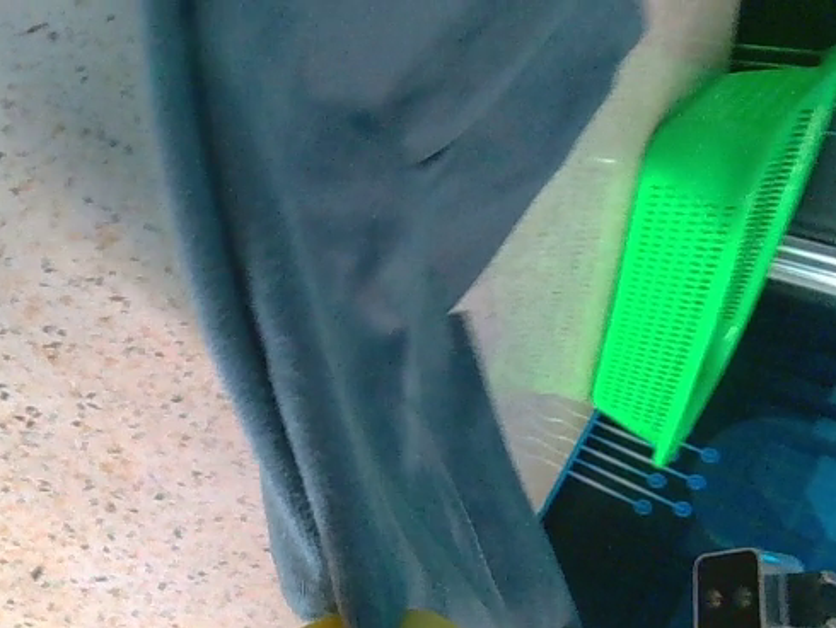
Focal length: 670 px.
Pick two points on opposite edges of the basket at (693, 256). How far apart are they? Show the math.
Physical span: about 34.1 cm
Edge pixels: (618, 423), (767, 69)
Span in the image = sqrt((767 - 618)^2 + (423 - 69)^2) = 384 px
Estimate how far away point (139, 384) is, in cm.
21.9
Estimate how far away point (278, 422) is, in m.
0.106
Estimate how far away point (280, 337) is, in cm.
11.1
